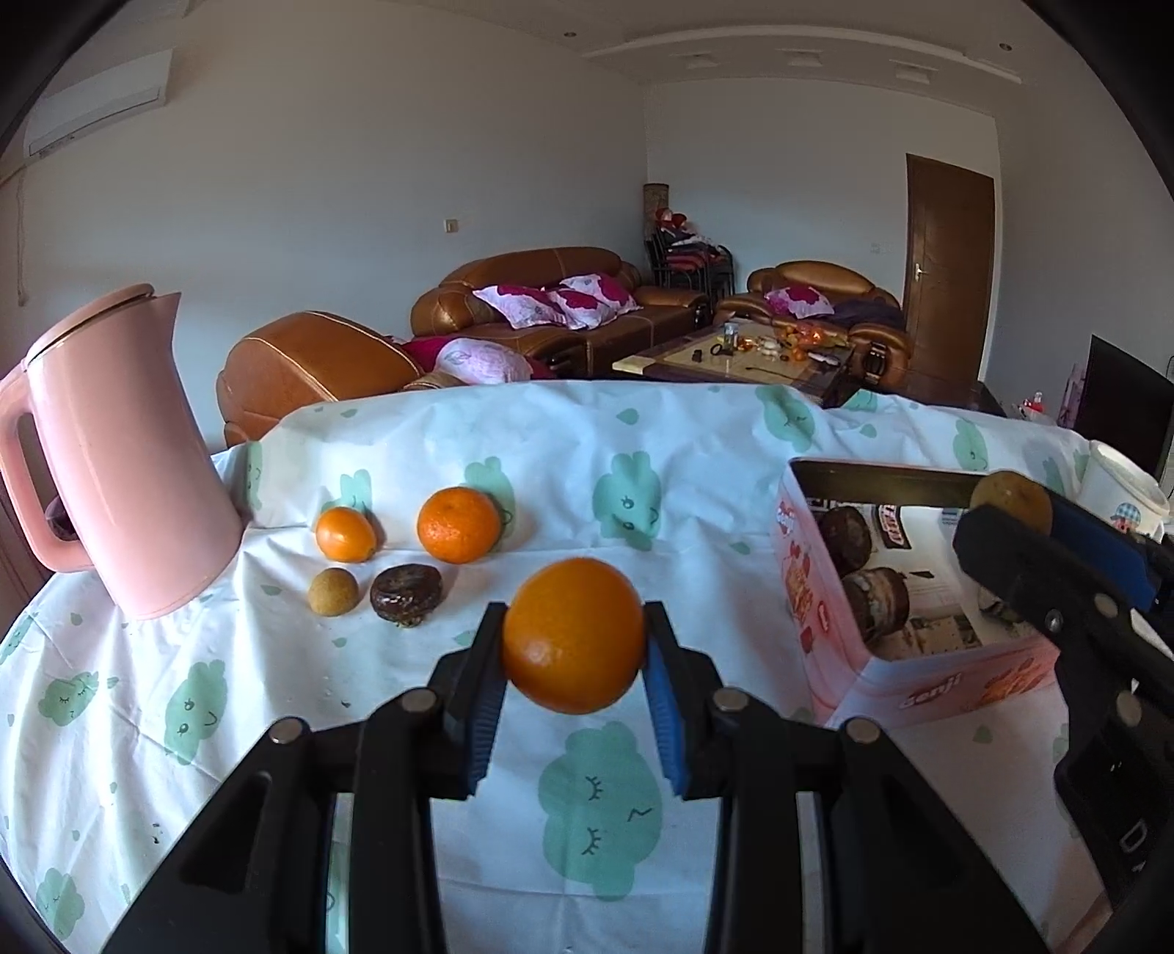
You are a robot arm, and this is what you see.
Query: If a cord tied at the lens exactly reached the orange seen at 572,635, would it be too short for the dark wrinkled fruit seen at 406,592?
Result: yes
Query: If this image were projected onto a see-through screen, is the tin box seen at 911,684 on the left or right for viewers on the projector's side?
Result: right
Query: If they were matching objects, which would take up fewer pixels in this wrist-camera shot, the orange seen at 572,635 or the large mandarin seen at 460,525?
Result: the large mandarin
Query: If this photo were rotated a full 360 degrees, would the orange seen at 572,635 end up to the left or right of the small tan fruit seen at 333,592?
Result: right
